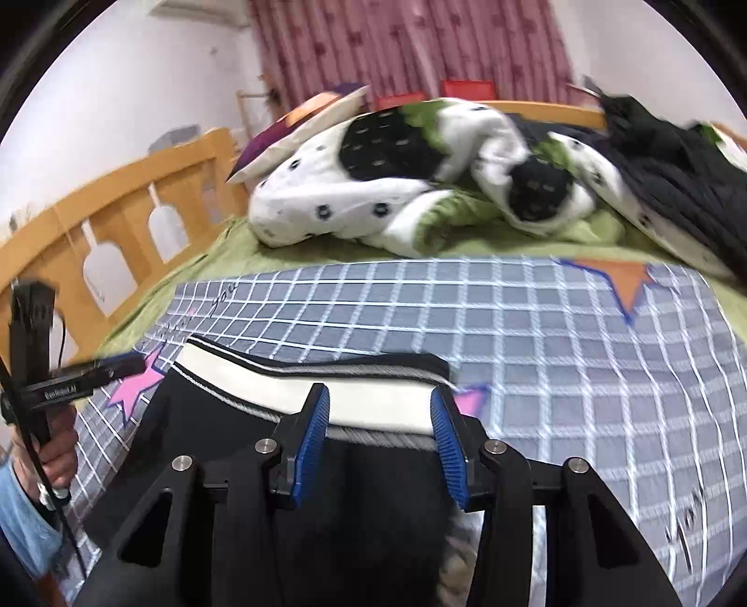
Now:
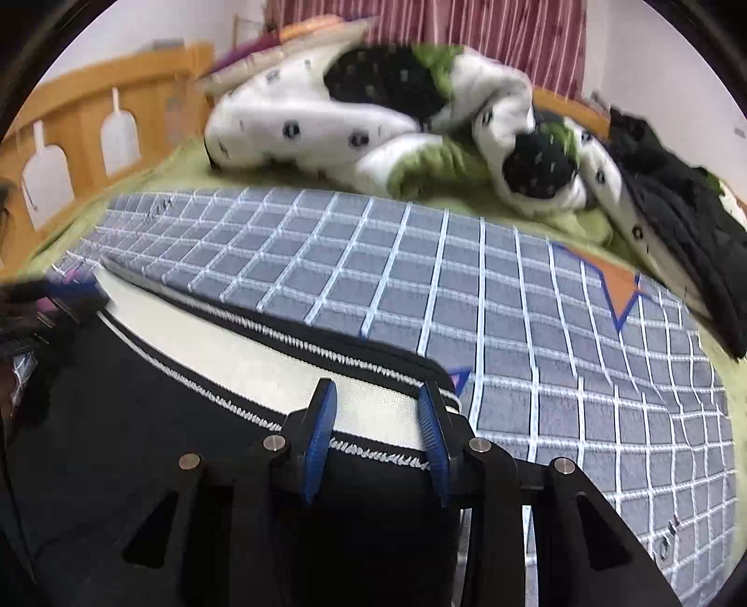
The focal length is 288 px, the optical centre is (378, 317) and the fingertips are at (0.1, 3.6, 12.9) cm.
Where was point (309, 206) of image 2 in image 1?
[353, 278]
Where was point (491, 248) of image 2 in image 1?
[504, 281]
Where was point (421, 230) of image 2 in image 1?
[447, 282]
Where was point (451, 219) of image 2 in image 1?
[470, 264]
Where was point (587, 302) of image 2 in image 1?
[594, 306]
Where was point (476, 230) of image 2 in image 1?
[491, 269]
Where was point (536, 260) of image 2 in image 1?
[543, 282]
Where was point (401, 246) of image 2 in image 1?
[433, 299]
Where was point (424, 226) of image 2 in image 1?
[448, 278]
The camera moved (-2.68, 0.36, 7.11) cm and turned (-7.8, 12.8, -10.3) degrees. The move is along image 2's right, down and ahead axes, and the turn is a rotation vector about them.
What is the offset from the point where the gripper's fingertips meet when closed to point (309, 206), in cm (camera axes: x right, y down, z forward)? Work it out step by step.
Match in image 1: (353, 278)
Lens distortion: too large to triangulate
Estimated depth ≈ 30.2 cm
Right of the camera ≈ -7.9 cm
Down from the camera ≈ -12.6 cm
Offset = (right, down, depth) − fingertips = (-7.9, -12.6, 30.2) − (0.1, 3.6, 12.9) = (-8.0, -16.2, 17.3) cm
Would closing now pinch that exact spot? no
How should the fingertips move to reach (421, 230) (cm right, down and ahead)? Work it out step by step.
Match in image 1: (447, 282)
Lens distortion: small
Corrected for the turn = (447, 282) rotated by (7.8, -12.8, 10.3) degrees = (391, 250)
Shift in x = 391 − 421 = -30 px
Pixels from centre = 391 − 378 = 13 px
Depth = (focal length × move right − pixels from centre × move ahead) ÷ shift = (288 × (-2.68) − 13 × 7.11) ÷ (-30) = (-771.84 − 92.43) ÷ (-30) = -864.27 ÷ (-30) = 28.8 cm
Right of the camera ≈ 4.5 cm
Down from the camera ≈ -9.0 cm
Offset = (right, down, depth) − fingertips = (4.5, -9.0, 28.8) − (0.1, 3.6, 12.9) = (4.4, -12.6, 15.9) cm
Would closing now pinch that exact spot? no
